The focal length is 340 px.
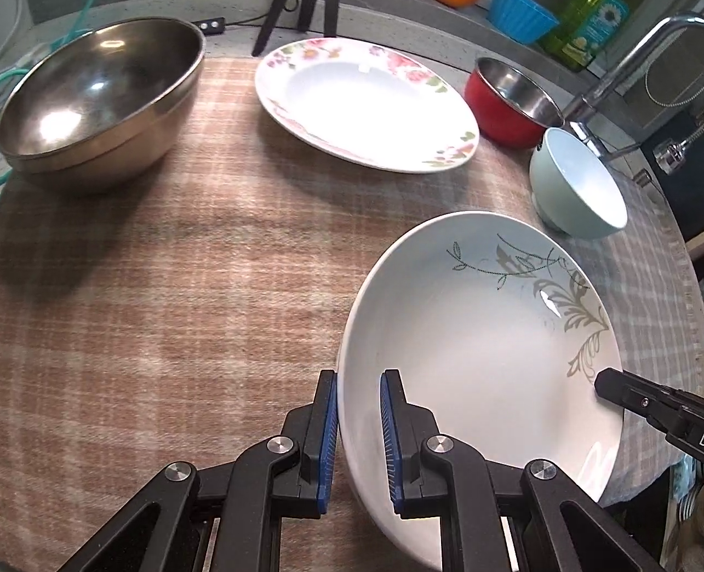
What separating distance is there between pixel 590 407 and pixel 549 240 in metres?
0.106

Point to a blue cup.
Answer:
[522, 13]

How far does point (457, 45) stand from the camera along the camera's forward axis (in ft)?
1.224

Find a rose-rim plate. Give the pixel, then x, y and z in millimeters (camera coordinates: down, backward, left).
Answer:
(367,104), at (-155, -258, -12)

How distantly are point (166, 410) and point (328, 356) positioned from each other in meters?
0.092

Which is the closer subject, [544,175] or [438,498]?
[438,498]

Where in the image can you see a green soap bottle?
(599, 10)

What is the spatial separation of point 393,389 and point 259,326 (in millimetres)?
91

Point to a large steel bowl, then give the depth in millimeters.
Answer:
(103,92), 159 millimeters

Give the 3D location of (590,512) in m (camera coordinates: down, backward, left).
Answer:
(0.048, -0.046, -0.051)

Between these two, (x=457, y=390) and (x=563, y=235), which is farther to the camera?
(x=563, y=235)

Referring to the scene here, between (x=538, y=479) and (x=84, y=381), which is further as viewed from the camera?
(x=84, y=381)

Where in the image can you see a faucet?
[630,58]

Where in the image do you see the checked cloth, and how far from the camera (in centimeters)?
(175, 285), 16.7 centimeters

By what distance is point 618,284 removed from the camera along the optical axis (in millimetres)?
280

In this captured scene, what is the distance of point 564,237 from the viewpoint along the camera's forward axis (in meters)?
0.272

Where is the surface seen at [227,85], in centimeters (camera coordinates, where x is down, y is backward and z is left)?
(-16.8, -23.3, 10.5)

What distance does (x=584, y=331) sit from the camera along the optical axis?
172mm

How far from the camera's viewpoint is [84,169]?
0.121 m

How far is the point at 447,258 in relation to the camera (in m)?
0.163

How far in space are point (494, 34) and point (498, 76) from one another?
160mm

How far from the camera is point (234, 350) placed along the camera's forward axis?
16.3 cm

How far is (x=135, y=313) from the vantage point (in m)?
0.155
